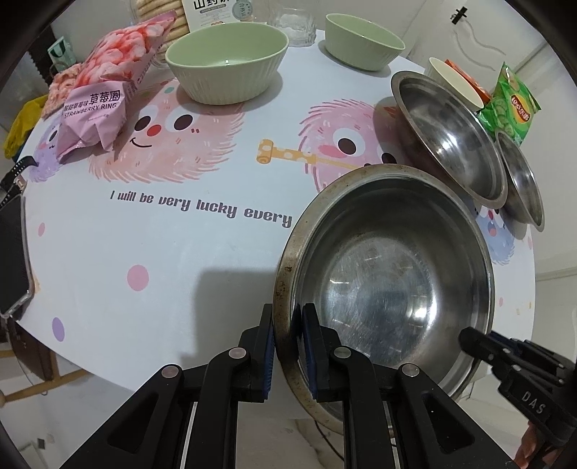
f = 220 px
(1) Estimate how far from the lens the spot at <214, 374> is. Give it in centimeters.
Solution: about 6.6 centimeters
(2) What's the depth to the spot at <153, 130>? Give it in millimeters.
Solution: about 165 millimeters
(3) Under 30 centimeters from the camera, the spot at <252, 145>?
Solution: yes
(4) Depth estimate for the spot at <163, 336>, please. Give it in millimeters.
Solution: about 138 millimeters
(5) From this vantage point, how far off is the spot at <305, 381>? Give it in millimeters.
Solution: about 100 millimeters
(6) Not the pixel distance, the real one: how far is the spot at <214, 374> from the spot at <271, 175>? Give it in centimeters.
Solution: about 14.9 centimeters
